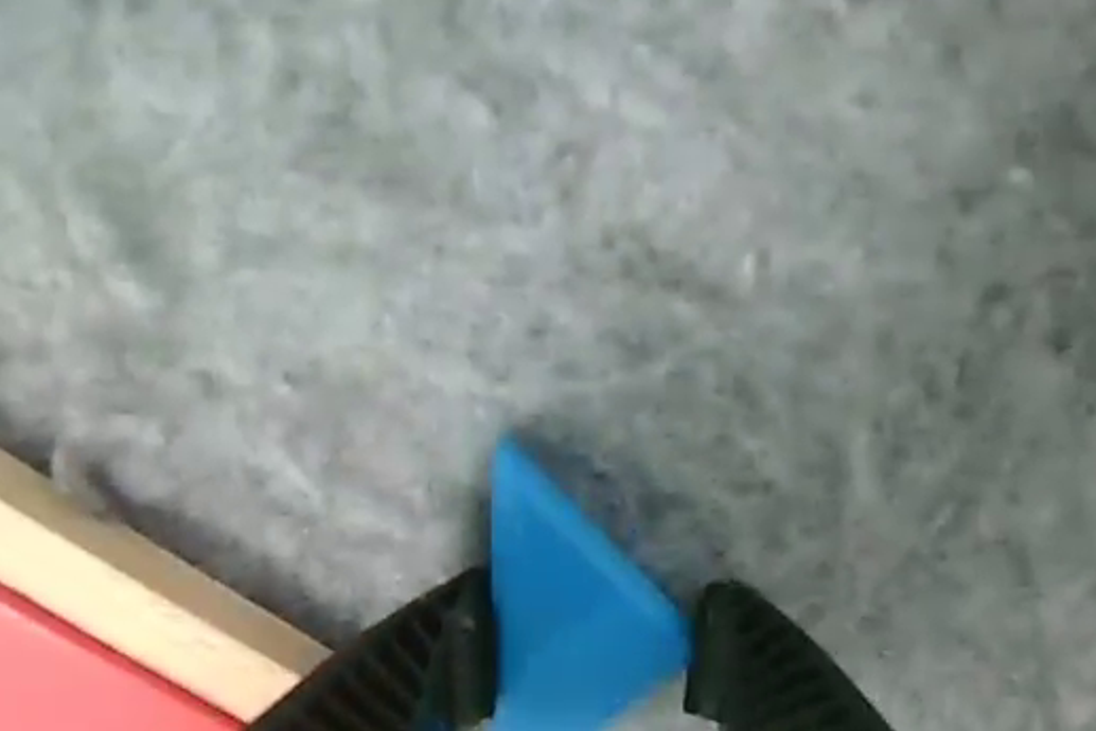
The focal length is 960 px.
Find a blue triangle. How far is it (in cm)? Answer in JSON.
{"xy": [567, 623], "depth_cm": 11.4}
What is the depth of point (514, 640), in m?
0.12
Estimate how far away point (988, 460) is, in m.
0.12
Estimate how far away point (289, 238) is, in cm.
10.6
